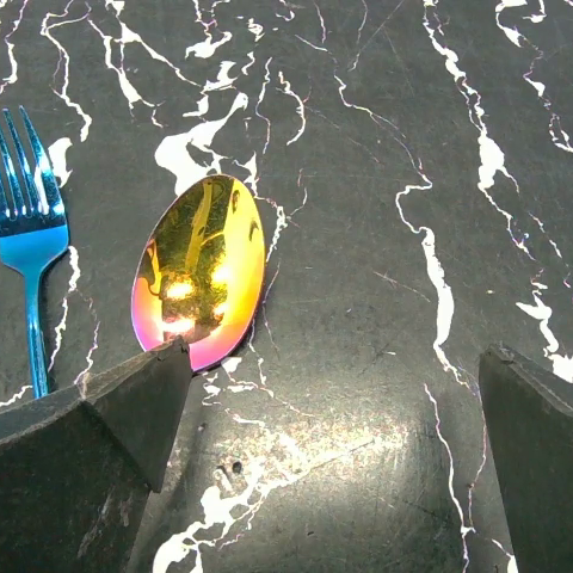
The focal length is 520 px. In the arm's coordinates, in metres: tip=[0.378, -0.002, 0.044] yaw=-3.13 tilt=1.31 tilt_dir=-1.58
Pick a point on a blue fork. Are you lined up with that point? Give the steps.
Blue fork: pixel (31, 226)
Going straight down, the gripper lands at: (326, 382)
Offset right in the picture ≈ -0.109 m
Offset up in the picture ≈ 0.054 m
Picture right, in the arm's axes = (cos(yaw), sin(yaw)) = (cos(-3.13), sin(-3.13)) = (-1.000, -0.012)
Picture up, in the arm's axes = (-sin(yaw), cos(yaw)) = (0.012, -1.000)
Move = offset right · picture right + offset up · picture up = -0.109 · (-1.000, -0.012) + 0.054 · (0.012, -1.000) = (0.110, -0.053) m
New position = tip + move = (0.378, -0.002) + (0.110, -0.053) = (0.488, -0.055) m
Length of the move = √(0.110² + (-0.053)²) = 0.122 m
Lined up (within 0.02 m)? 0.122 ≥ 0.02, so no
